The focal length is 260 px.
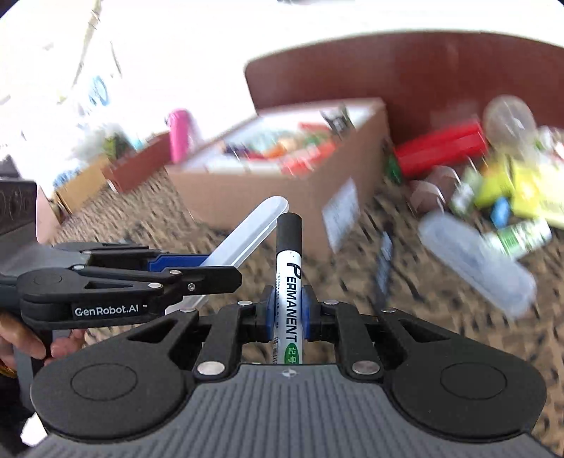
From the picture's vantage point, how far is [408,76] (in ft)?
1.151

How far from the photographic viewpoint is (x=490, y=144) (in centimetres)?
30.5

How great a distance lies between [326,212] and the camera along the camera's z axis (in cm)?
29.1

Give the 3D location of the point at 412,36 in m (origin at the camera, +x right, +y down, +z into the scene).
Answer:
(0.193, -0.301, 0.302)

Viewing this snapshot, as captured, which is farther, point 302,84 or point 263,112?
point 263,112

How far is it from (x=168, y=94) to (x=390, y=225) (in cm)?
84.0

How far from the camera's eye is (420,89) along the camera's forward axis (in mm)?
353

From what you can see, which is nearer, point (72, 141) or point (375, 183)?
point (375, 183)

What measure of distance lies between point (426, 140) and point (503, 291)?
0.740 ft

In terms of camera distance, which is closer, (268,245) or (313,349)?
(313,349)

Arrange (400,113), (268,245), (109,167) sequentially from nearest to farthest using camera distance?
(268,245), (400,113), (109,167)

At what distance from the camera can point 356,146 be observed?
1.059 ft

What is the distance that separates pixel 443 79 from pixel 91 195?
54.60 inches

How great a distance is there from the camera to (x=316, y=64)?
17.12 inches

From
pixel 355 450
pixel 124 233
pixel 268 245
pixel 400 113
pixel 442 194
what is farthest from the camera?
pixel 124 233

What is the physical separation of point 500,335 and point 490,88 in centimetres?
34.9

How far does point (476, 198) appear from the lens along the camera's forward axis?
0.933 feet

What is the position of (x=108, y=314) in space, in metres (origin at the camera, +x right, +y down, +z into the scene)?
(-0.087, 0.041, 0.099)

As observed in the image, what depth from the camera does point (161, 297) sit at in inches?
4.62

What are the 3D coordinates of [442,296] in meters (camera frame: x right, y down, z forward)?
(0.155, 0.070, 0.230)

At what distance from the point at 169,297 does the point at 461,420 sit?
13.4 cm

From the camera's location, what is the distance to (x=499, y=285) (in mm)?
188

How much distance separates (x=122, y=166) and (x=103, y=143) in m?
0.625
